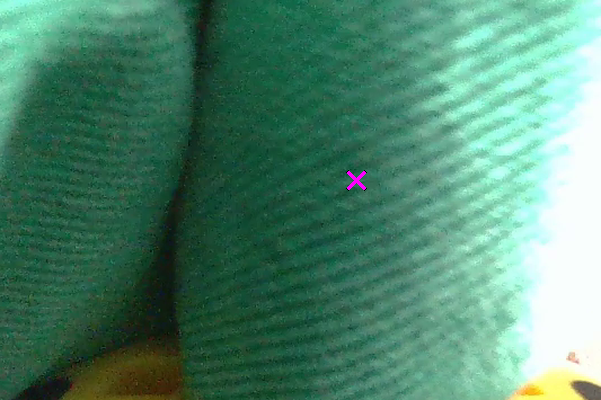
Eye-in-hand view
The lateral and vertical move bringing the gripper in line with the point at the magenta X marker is 4 millimeters to the right and 50 millimeters up.
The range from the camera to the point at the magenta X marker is 47 millimeters.
